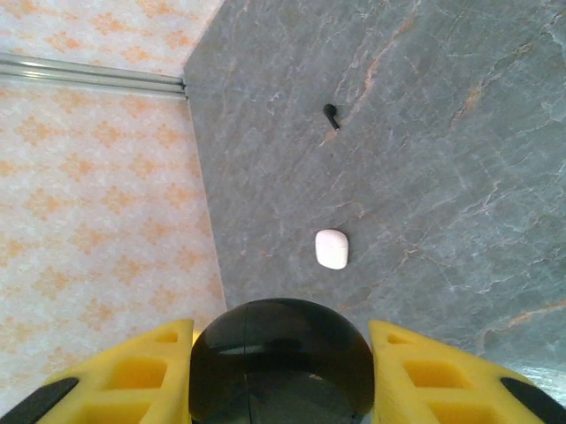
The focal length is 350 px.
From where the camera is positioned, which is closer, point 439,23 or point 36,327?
point 439,23

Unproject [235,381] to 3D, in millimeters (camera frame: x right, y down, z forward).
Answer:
(-11, 39, 77)

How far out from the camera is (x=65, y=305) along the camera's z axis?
0.61 meters

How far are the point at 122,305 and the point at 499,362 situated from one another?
0.63m

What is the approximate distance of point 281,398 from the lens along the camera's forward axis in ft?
0.26

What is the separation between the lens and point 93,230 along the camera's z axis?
2.181 ft

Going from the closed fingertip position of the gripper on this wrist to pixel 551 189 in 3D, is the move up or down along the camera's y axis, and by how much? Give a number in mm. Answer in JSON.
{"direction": "up", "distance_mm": 49}

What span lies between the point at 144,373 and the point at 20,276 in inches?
26.46

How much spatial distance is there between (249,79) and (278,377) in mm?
526

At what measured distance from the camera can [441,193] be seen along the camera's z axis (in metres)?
0.31

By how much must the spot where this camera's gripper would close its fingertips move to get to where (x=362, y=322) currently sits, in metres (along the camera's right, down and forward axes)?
(0.088, 0.097, 0.308)

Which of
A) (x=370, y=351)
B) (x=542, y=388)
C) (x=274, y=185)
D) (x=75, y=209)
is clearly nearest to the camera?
(x=370, y=351)

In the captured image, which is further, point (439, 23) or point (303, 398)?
point (439, 23)

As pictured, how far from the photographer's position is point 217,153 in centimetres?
65.4

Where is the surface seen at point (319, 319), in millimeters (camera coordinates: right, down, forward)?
(8, 27, 85)

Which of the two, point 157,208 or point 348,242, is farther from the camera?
point 157,208

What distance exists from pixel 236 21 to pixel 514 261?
52.0 cm

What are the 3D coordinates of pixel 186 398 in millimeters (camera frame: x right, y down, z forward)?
(-18, 34, 61)

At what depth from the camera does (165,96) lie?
0.81m

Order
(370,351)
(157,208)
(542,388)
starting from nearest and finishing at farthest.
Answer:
(370,351), (542,388), (157,208)

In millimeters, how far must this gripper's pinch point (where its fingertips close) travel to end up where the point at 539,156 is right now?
250

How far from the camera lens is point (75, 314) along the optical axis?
0.62m

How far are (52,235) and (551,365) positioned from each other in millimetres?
729

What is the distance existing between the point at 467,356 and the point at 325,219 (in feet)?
1.19

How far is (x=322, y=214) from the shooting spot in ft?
1.44

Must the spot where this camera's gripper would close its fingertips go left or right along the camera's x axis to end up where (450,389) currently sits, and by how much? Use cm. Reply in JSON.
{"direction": "right", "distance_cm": 2.8}

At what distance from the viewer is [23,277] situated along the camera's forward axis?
58.7 centimetres
